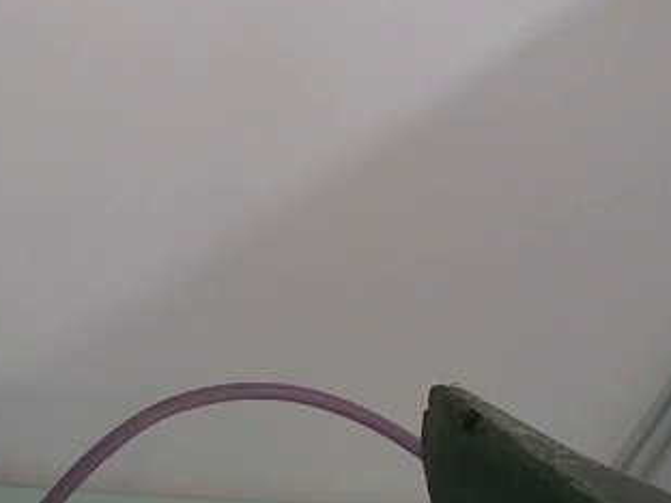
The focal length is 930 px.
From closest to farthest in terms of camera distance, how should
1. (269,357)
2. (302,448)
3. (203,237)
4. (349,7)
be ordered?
(349,7), (203,237), (269,357), (302,448)

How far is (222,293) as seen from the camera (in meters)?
0.757

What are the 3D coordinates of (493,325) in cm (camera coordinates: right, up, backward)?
(14.0, -6.9, -88.8)

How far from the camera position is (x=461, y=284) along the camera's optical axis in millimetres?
847

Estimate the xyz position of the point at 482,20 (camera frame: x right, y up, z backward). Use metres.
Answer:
(0.103, 0.169, -0.721)

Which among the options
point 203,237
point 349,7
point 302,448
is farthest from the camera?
point 302,448

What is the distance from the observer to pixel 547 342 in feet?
3.036

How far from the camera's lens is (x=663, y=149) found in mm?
854

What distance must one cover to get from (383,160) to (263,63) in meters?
0.135

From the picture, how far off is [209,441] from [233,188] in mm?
256

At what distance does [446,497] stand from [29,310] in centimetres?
61.0

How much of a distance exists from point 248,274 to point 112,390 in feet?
0.502

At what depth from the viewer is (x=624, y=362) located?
980 millimetres

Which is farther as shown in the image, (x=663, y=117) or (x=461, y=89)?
(x=663, y=117)

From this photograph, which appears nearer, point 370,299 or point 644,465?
point 370,299

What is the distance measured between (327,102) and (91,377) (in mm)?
294

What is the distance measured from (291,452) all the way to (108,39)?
0.438 meters

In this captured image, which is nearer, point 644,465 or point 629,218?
point 629,218

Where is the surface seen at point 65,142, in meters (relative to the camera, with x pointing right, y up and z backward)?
(-0.193, 0.078, -0.641)

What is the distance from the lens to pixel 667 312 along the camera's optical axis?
3.167ft

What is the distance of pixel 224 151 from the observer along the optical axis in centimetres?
69.4

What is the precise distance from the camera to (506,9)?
0.724m

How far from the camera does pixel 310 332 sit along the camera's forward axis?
81.3 cm
